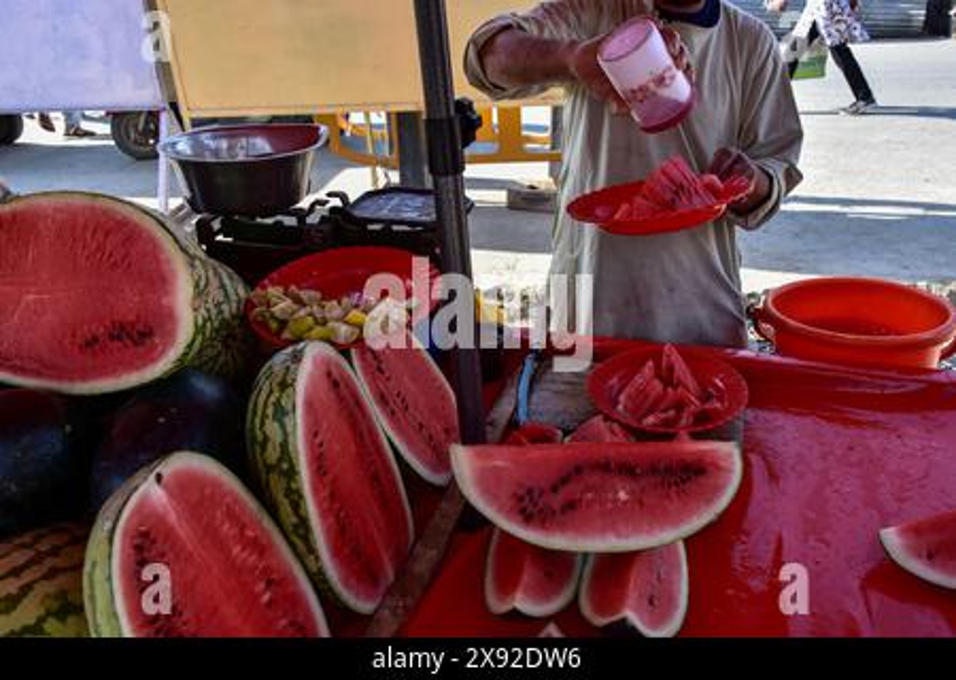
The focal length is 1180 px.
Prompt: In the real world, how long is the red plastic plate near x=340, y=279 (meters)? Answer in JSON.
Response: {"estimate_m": 0.31}

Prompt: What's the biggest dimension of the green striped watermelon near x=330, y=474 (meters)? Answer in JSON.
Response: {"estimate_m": 0.33}

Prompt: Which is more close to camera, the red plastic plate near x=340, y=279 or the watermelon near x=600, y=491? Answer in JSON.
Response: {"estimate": "watermelon"}

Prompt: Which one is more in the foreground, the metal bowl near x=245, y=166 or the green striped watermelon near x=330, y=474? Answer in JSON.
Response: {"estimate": "green striped watermelon"}

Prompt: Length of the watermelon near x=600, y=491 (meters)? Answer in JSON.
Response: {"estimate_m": 0.33}

